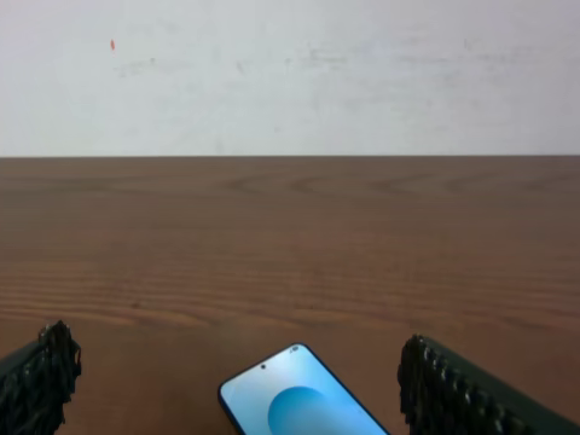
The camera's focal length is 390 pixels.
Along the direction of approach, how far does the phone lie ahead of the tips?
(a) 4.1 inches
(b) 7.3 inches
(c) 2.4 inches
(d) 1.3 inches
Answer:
(a) 4.1 inches
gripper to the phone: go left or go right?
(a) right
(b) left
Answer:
(a) right
